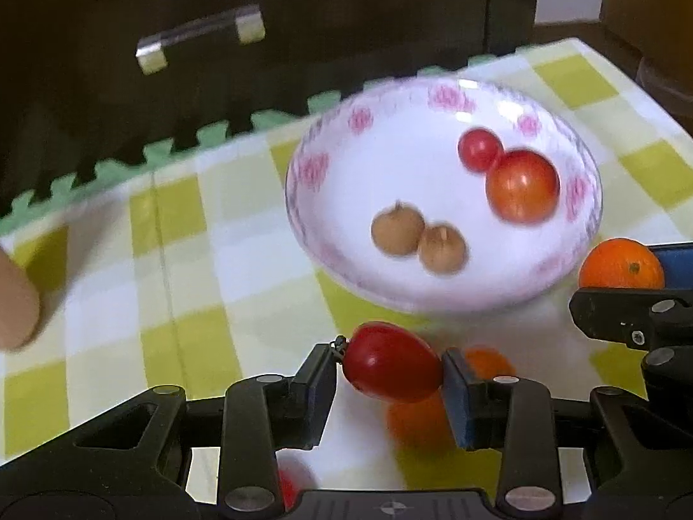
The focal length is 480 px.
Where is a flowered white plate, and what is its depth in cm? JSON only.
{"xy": [385, 147], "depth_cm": 31.8}
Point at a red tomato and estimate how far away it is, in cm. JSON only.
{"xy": [388, 363], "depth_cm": 14.3}
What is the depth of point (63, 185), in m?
0.33
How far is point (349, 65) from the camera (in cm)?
36.0
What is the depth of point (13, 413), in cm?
21.2
